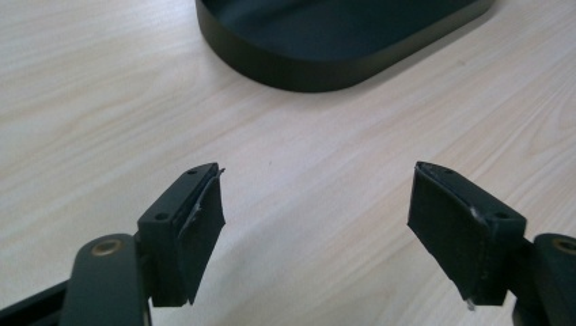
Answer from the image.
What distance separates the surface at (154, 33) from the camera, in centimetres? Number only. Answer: 20
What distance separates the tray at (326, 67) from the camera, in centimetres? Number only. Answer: 17
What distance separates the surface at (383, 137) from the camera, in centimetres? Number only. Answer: 19
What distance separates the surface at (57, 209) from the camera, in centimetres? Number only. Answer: 14
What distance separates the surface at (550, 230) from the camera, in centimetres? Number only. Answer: 17
